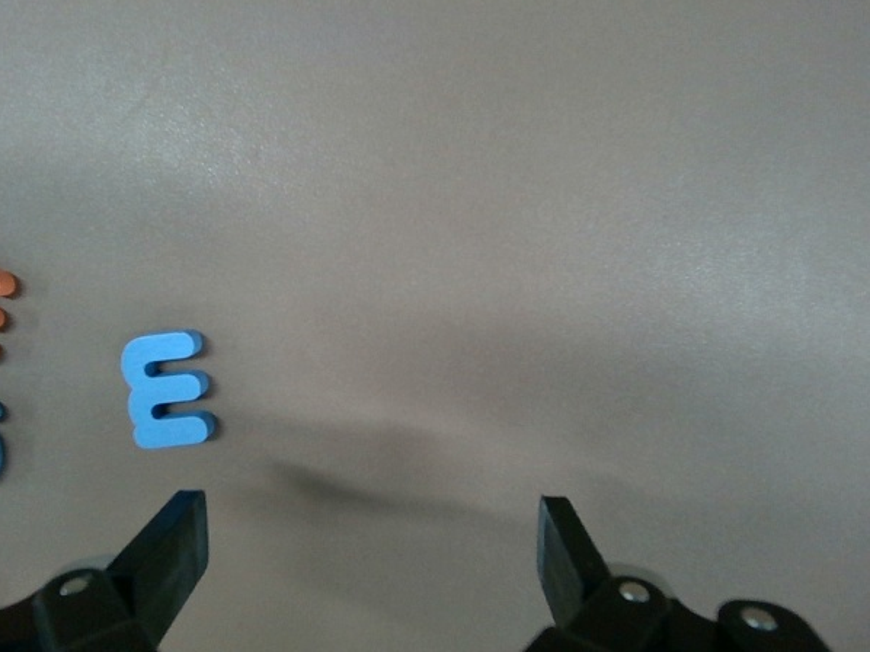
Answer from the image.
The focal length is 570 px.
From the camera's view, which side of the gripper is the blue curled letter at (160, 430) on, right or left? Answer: left
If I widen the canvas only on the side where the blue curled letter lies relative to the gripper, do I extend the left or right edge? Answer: left
